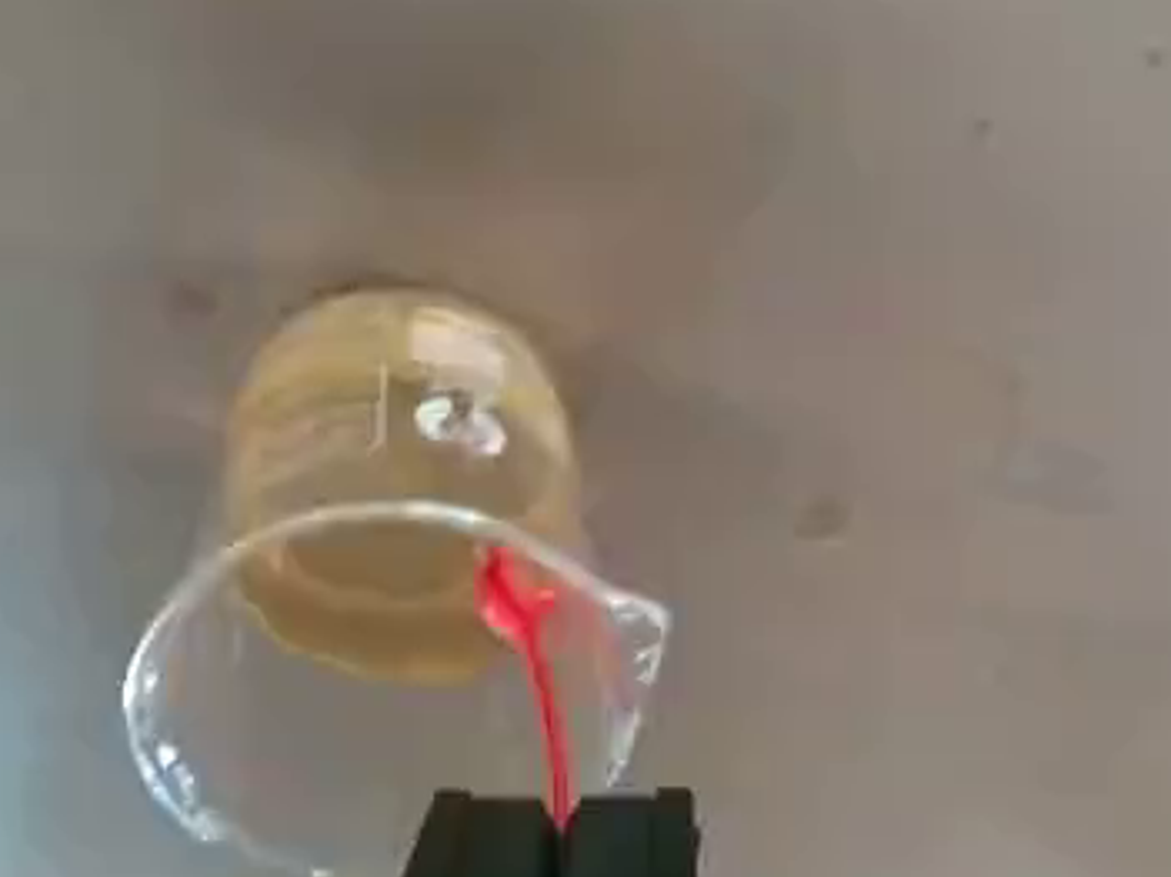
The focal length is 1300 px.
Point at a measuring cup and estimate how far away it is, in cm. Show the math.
Pixel: (335, 671)
Edge pixels: (314, 876), (525, 343)
Size in the image = √((525 - 314)² + (876 - 343)²) = 573 px
True size ≈ 10.8 cm
Distance = focal length · true size / size in the image = 1300 · 10.8 / 573 = 24.5 cm
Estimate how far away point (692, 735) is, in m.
0.335
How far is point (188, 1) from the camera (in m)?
0.234
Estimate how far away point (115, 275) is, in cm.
25.7
